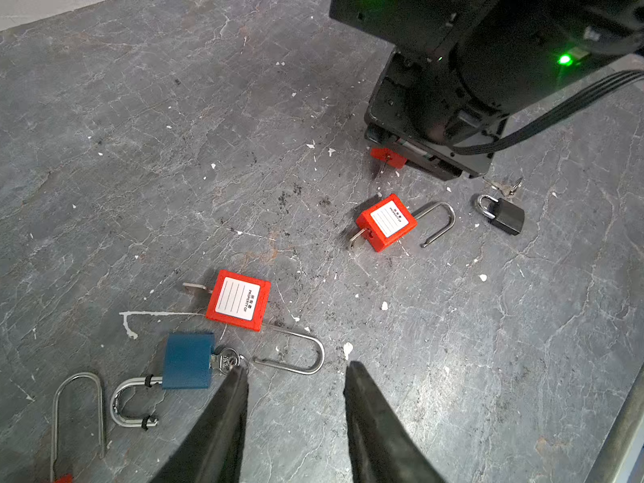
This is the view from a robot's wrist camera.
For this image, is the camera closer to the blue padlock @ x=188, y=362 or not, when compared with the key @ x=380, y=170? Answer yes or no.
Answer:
yes
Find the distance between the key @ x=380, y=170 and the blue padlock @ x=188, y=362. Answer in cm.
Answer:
26.1
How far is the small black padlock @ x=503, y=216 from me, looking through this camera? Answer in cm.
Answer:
31.4
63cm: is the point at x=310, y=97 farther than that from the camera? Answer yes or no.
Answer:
no
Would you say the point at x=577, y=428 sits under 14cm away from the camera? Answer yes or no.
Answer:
no
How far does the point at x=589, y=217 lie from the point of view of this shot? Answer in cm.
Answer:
35.2
